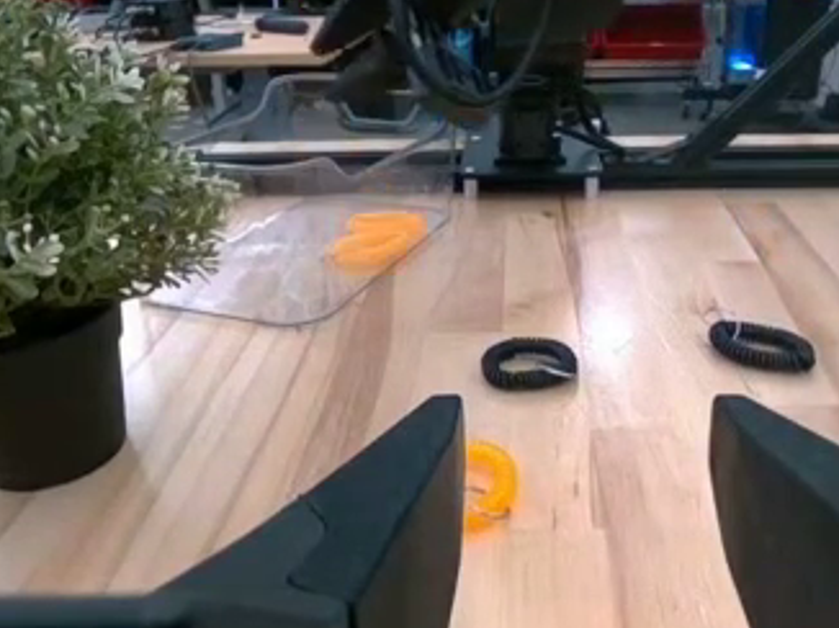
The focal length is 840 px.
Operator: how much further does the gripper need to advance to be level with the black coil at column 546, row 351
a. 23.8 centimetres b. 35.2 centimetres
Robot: b
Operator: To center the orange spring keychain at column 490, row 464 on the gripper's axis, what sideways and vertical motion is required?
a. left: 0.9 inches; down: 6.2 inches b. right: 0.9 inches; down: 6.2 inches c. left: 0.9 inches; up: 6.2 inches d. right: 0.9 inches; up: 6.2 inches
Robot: a
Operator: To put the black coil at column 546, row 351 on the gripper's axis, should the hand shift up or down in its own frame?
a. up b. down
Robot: b
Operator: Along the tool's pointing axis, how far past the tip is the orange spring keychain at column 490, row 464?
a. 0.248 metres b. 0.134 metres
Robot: a
